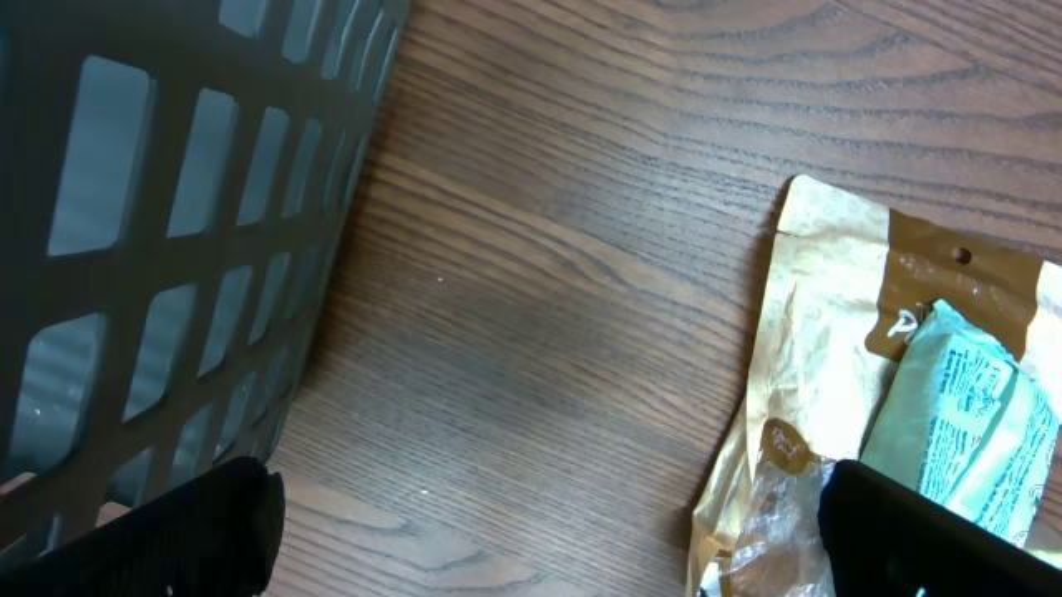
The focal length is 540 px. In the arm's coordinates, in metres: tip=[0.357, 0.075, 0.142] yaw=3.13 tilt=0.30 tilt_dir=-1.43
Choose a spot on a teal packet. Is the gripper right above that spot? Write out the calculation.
Teal packet: at (964, 433)
Spot straight below the gripper: (546, 320)
Offset right in the picture: about 0.153 m
Offset up in the picture: about -0.028 m
Picture right, in the arm's axes = (cos(yaw), sin(yaw)) = (cos(3.13), sin(3.13)) = (-1.000, 0.012)
Picture up, in the arm's axes = (-sin(yaw), cos(yaw)) = (-0.012, -1.000)
Move = offset right * picture right + offset up * picture up = 0.153 * (-1.000, 0.012) + (-0.028) * (-0.012, -1.000) = (-0.153, 0.030) m
Target = tip + move = (0.357, 0.075) + (-0.153, 0.030) = (0.204, 0.105) m
Distance to move = sqrt((-0.153)^2 + 0.030^2) = 0.156 m
Lined up (within 0.02 m)? 0.156 >= 0.02, so no
